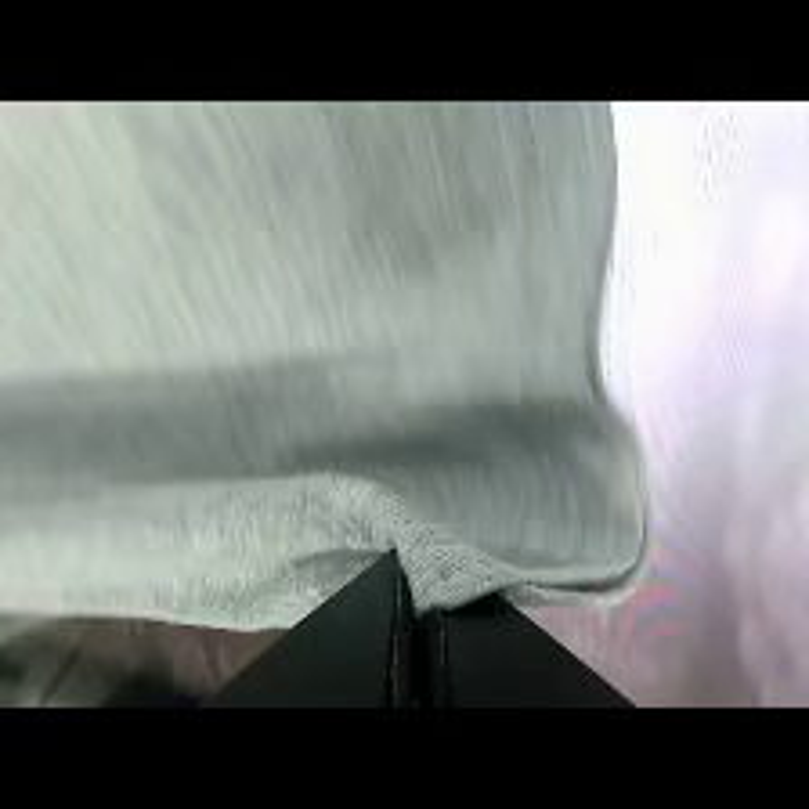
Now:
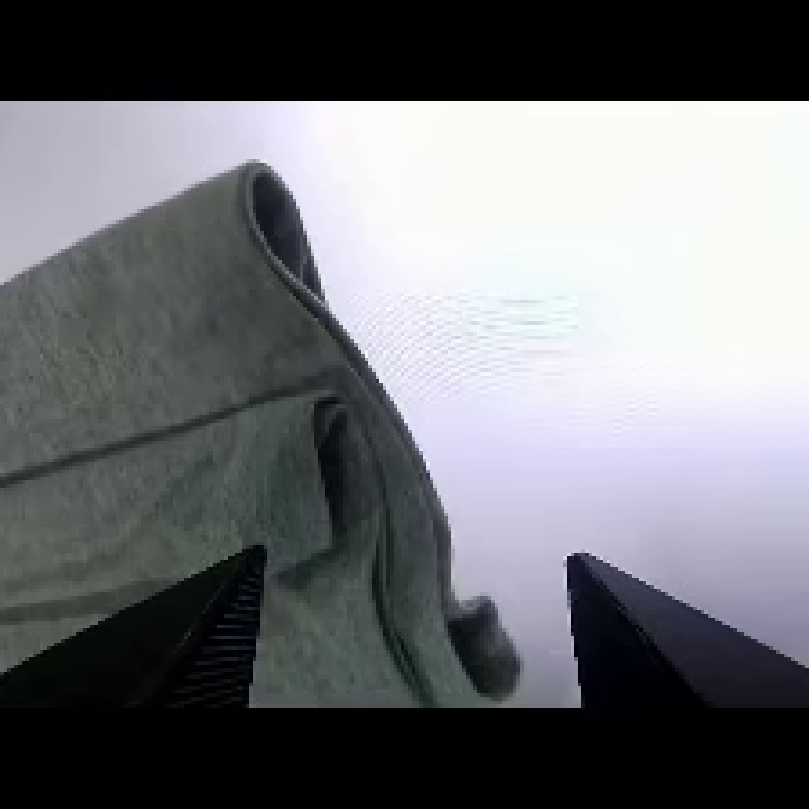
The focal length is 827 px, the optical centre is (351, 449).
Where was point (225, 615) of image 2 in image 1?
on the gripper
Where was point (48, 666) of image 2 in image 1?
on the gripper
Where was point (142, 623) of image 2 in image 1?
on the gripper
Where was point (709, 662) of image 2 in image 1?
on the gripper
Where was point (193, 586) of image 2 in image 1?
on the gripper
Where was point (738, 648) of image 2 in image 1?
on the gripper
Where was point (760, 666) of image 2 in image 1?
on the gripper
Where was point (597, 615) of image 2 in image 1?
on the gripper
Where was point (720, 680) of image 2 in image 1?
on the gripper
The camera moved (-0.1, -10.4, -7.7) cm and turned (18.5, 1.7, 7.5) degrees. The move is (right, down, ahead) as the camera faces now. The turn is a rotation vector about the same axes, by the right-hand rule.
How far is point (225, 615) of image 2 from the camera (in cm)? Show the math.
Same point in image 1: it moves with the camera, so can't triangulate
Estimated depth ≈ 14.0 cm
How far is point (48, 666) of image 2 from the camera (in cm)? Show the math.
Same point in image 1: it moves with the camera, so can't triangulate
Estimated depth ≈ 10.9 cm
